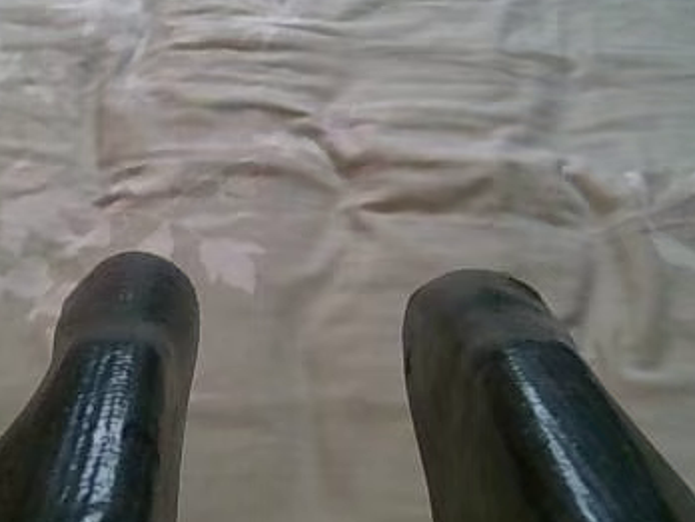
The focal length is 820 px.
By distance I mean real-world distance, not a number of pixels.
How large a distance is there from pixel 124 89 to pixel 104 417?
0.473 meters

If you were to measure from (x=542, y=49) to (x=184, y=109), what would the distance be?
23.4 cm

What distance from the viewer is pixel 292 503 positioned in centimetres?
35.7

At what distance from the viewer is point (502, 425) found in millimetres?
71

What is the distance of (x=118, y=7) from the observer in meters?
0.547

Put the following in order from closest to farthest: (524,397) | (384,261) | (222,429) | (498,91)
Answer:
1. (524,397)
2. (222,429)
3. (384,261)
4. (498,91)

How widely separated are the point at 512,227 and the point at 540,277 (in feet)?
0.111

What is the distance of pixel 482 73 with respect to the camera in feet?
1.705

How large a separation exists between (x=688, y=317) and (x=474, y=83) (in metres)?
0.191

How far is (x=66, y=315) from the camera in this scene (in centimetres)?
8.5

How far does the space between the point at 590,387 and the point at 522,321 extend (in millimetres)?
11

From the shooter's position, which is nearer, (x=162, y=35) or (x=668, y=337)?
(x=668, y=337)

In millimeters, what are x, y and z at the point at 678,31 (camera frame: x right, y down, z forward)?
(212, -149, 549)

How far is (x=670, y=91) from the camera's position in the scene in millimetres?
512

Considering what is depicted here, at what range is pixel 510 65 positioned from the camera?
52.5 centimetres

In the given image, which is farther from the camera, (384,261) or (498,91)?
(498,91)

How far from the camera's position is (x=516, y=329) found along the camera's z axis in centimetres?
8.0

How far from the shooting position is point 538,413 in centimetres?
6.9

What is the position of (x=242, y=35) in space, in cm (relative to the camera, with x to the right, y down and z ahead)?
(-7.3, -15.2, 53.5)

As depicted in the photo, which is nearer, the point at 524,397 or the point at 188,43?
the point at 524,397

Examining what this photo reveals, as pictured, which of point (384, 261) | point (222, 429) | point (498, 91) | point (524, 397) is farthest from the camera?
point (498, 91)

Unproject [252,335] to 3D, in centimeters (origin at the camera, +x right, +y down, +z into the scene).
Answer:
(-5.0, 3.8, 40.3)

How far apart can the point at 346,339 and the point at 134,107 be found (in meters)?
0.210
